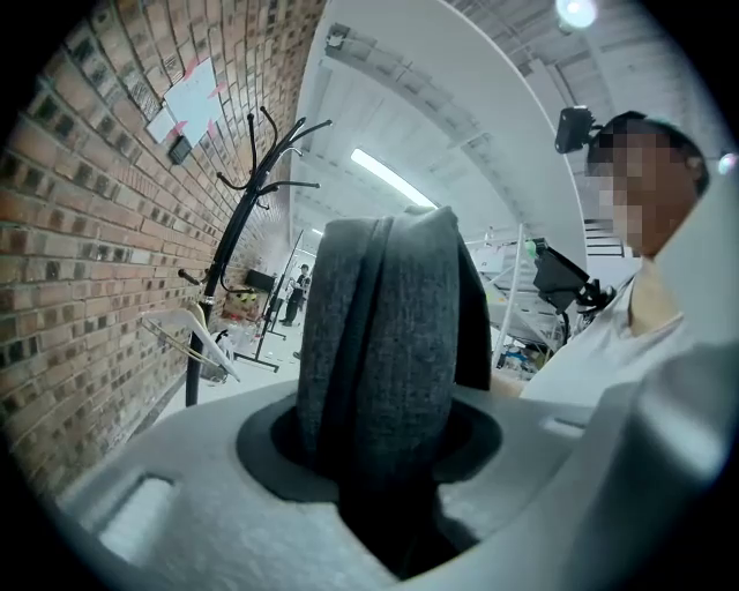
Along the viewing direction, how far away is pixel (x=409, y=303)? Depth: 0.069 m.
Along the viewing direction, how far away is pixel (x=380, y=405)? Depth: 0.066 m.
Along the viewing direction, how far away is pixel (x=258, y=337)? Depth: 2.193 m.
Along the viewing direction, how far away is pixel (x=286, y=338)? Depth: 3.114 m.
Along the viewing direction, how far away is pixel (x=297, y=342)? Depth: 3.193 m.
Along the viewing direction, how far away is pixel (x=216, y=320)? Depth: 1.541 m.
